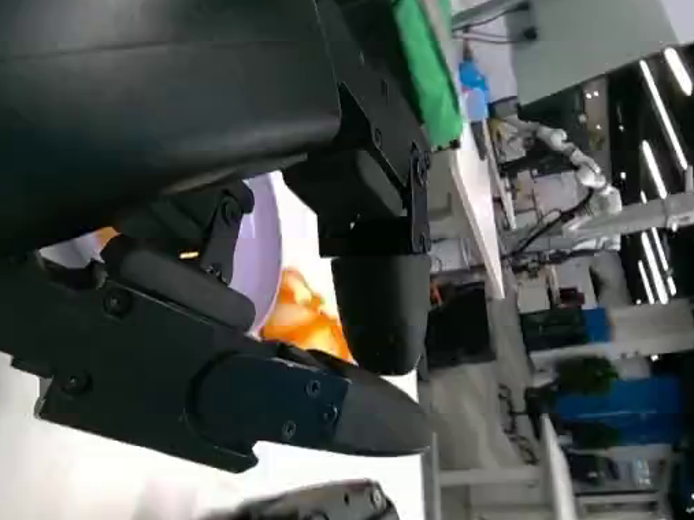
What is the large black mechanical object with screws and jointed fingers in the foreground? A robotic gripper.
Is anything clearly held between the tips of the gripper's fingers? No object is clearly visible between the tips of the gripper's fingers.
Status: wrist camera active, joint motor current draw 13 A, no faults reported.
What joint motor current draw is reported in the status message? The reported joint motor current draw is 13 A.
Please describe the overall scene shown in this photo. A black robotic gripper fills much of the foreground above a white surface, with a pale purple rounded item and something orange partly visible behind it. The background is a cluttered indoor workspace with a white robotic arm, various equipment and bright strip lights. The view appears rotated, so the room is seen on its side.
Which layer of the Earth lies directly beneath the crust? The mantle lies directly beneath the Earth's crust.
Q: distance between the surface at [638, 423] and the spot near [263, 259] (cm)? 544 cm
